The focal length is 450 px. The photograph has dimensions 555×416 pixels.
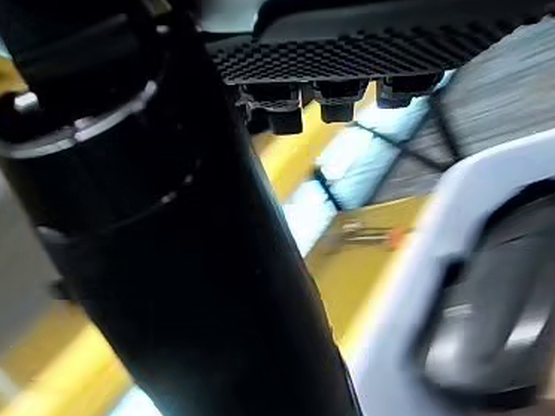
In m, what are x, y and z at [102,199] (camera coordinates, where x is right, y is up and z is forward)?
(-0.022, 0.001, 0.056)

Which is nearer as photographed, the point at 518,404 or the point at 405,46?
the point at 405,46

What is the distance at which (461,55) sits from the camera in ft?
0.232

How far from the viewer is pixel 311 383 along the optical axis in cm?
7.6

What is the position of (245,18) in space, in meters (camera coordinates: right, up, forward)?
(-0.004, 0.026, 0.063)

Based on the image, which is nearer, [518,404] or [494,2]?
[494,2]

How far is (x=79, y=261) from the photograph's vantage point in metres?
0.061

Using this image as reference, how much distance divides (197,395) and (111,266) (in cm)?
2.7

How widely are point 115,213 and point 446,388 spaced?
17.71 inches

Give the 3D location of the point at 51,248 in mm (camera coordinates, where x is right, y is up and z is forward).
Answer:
(-31, -5, 62)

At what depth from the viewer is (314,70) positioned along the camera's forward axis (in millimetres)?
81

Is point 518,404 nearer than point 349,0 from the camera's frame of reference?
No

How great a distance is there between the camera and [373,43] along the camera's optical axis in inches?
2.69

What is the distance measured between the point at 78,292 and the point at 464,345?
0.453 metres

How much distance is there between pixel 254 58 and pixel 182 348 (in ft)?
0.155

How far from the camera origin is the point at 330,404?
0.080 m

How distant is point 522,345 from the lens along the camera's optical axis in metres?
0.406

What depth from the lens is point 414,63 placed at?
0.074m

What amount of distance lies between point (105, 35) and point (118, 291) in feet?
0.106

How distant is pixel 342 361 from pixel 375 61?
5.6cm

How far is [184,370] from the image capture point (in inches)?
2.71
